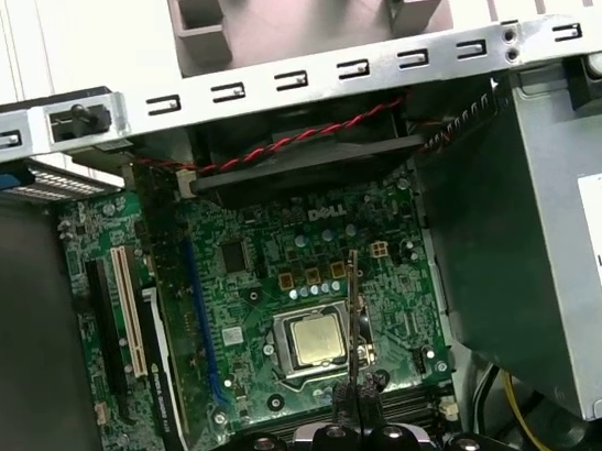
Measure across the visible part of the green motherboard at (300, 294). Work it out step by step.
Real span ≈ 24.4 cm
Endpoints: (83, 335), (430, 270)
Span in pixels = √((430 - 83)² + (335 - 270)²) = 353 px
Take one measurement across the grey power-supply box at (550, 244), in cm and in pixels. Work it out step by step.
Real span ≈ 14.0 cm
Endpoints: (550, 68), (550, 398)
Span in pixels = 398 - 68 = 330 px
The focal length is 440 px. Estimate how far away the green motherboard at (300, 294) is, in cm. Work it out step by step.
Depth = focal length × real span / span in pixels = 440 × 24.4 / 353 = 30.4 cm
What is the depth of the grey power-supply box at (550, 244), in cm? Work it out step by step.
Depth = focal length × real span / span in pixels = 440 × 14.0 / 330 = 18.7 cm
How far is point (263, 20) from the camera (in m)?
0.321
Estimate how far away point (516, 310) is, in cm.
20.8
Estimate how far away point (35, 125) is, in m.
0.144
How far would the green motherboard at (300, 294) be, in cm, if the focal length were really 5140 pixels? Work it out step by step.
Depth = focal length × real span / span in pixels = 5140 × 24.4 / 353 = 355.3 cm
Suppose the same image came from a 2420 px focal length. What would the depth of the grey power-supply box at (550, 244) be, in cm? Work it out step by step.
Depth = focal length × real span / span in pixels = 2420 × 14.0 / 330 = 102.7 cm
